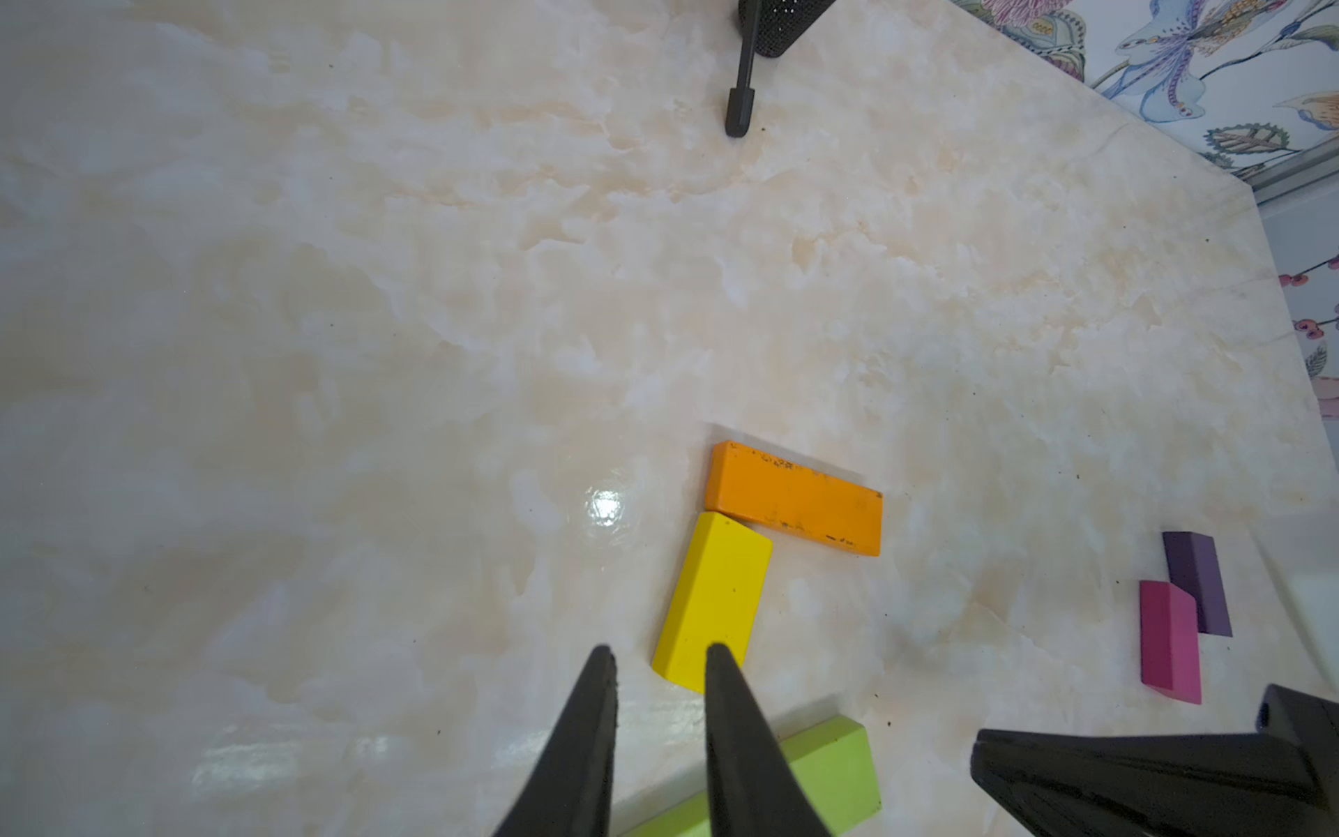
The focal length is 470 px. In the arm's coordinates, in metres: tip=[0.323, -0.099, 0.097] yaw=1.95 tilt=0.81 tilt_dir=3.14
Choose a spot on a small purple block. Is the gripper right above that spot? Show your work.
Small purple block: at (1198, 579)
Where the gripper would land: (577, 615)
Offset right in the image ~ 0.405 m
Offset up in the image ~ 0.002 m
Image right, in the arm's axes = (cos(yaw), sin(yaw)) = (cos(1.95), sin(1.95)) = (-0.370, 0.929)
Image up, in the arm's axes = (-sin(yaw), cos(yaw)) = (-0.929, -0.370)
Move = offset right * image right + offset up * image up = 0.405 * (-0.370, 0.929) + 0.002 * (-0.929, -0.370) = (-0.152, 0.376) m
New position = tip + move = (0.323, -0.099) + (-0.152, 0.376) = (0.171, 0.277) m
Distance to move = sqrt((-0.152)**2 + 0.376**2) = 0.406 m
Lined up (within 0.02 m)? 0.406 >= 0.02, so no
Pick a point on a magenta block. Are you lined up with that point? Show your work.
Magenta block: at (1167, 641)
Where the gripper would land: (577, 615)
Offset right in the image ~ 0.356 m
Offset up in the image ~ -0.030 m
Image right, in the arm's axes = (cos(yaw), sin(yaw)) = (cos(1.95), sin(1.95)) = (-0.370, 0.929)
Image up, in the arm's axes = (-sin(yaw), cos(yaw)) = (-0.929, -0.370)
Move = offset right * image right + offset up * image up = 0.356 * (-0.370, 0.929) + (-0.030) * (-0.929, -0.370) = (-0.104, 0.342) m
New position = tip + move = (0.323, -0.099) + (-0.104, 0.342) = (0.219, 0.243) m
Distance to move = sqrt((-0.104)**2 + 0.342**2) = 0.357 m
Lined up (within 0.02 m)? 0.357 >= 0.02, so no
